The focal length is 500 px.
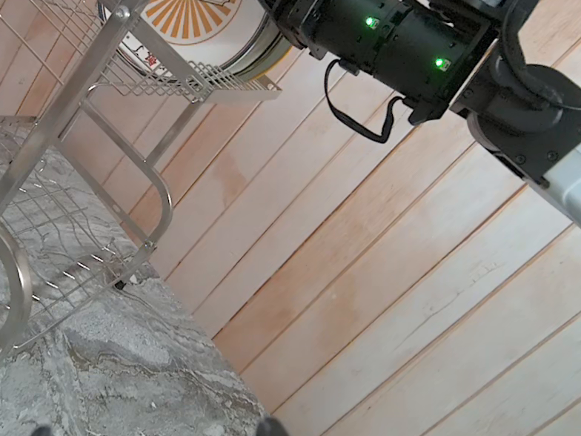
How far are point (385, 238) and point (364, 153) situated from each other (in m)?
0.116

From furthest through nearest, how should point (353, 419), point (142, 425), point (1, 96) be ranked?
1. point (353, 419)
2. point (1, 96)
3. point (142, 425)

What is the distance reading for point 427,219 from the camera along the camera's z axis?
766 mm

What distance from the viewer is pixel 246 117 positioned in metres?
0.791

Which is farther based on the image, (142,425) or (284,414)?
(284,414)

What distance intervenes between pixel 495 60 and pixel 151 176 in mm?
404

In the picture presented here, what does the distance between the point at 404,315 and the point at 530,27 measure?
388mm

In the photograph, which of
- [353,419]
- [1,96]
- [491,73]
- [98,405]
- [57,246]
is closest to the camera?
[491,73]

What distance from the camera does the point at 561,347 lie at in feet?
2.481

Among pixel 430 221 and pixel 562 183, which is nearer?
pixel 562 183

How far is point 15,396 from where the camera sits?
42.7 centimetres

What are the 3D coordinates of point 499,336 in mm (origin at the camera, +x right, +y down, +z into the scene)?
(254, 138, 768)

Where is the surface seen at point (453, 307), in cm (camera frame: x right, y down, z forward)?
(20.4, 10.7, 77.2)

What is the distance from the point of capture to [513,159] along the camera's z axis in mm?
386

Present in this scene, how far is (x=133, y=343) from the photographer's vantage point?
23.95 inches

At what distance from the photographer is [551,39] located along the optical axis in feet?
2.350

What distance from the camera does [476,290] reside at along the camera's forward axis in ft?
2.510

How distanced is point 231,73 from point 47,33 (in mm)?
389

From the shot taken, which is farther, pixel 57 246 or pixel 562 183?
pixel 57 246

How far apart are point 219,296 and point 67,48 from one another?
18.00 inches

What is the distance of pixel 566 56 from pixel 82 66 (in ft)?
2.067

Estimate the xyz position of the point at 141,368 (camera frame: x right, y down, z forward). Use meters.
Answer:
(-0.182, 0.169, 0.591)

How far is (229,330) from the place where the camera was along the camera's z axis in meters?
0.829
